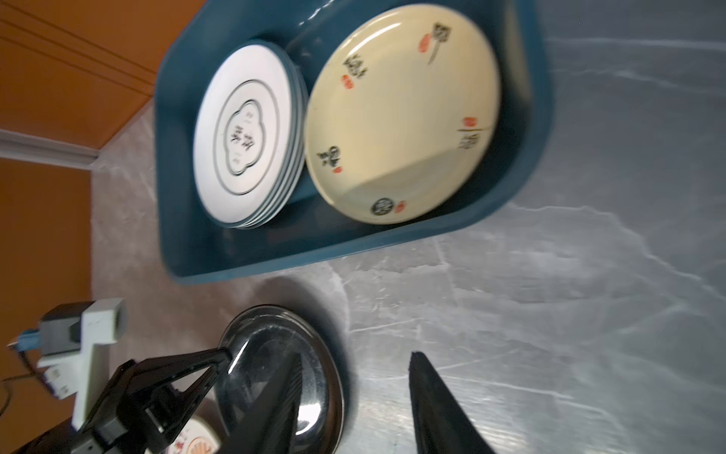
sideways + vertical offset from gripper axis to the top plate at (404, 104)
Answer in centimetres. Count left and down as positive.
(-4.1, -7.3)
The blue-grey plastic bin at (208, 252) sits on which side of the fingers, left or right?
left
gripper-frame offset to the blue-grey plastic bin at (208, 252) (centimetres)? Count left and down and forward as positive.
(17.0, 8.0, 19.1)
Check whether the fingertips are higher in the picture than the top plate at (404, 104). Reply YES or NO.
NO
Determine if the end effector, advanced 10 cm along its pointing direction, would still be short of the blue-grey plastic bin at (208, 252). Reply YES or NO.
YES
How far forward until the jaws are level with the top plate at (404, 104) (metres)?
0.152
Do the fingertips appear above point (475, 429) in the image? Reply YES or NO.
YES
